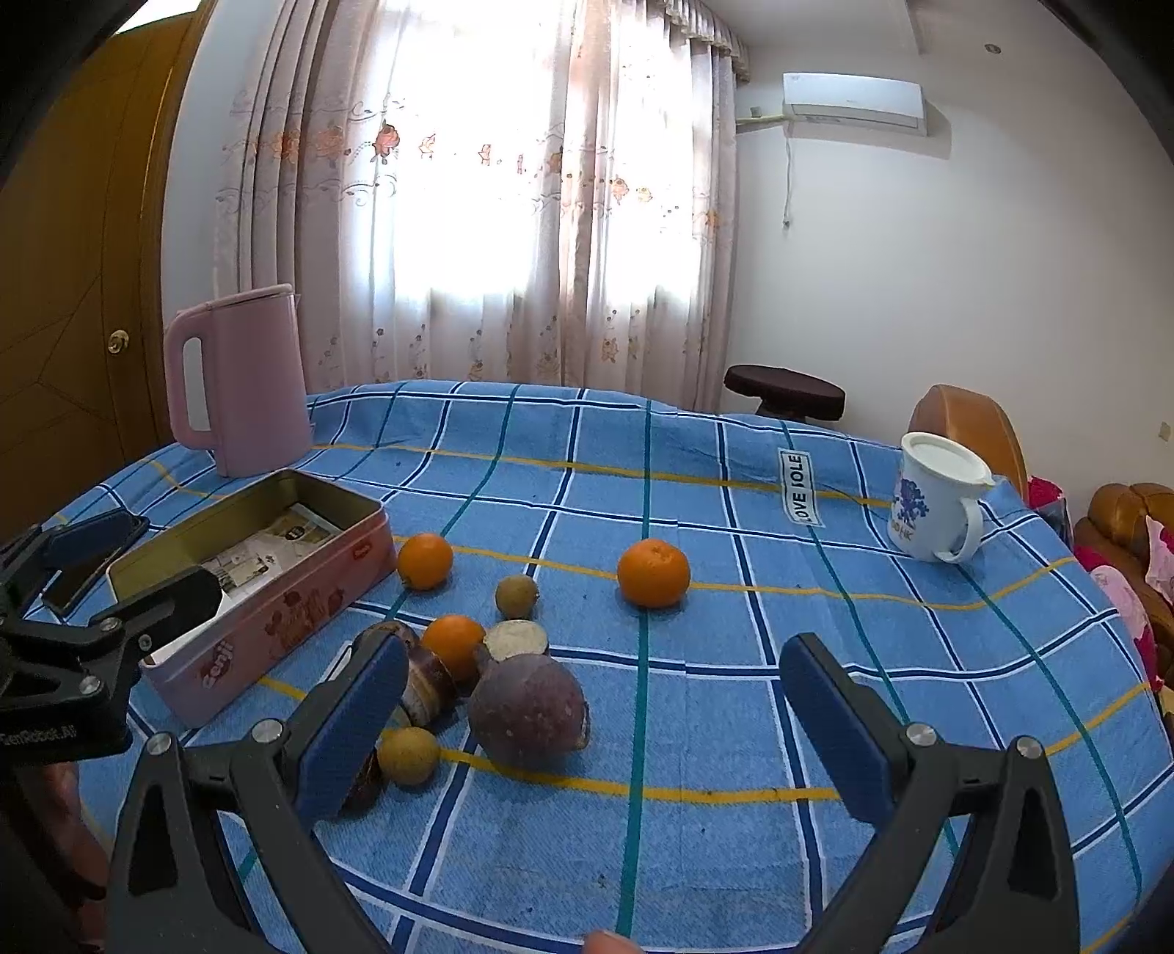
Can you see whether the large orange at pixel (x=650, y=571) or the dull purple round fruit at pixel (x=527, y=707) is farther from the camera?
The large orange

